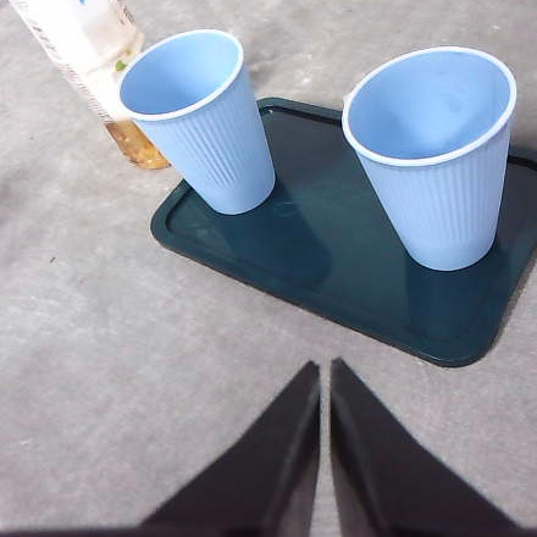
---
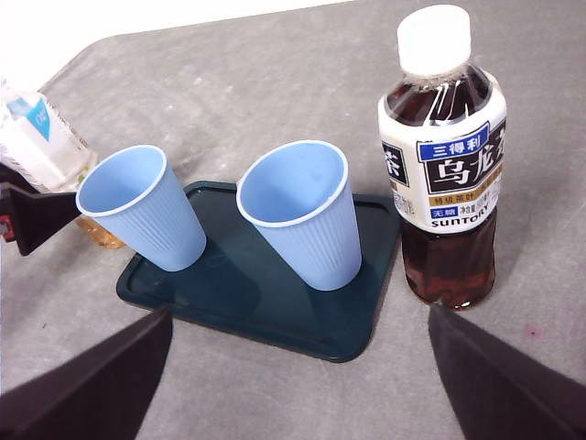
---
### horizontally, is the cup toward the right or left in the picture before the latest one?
right

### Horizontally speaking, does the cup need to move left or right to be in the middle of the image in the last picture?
right

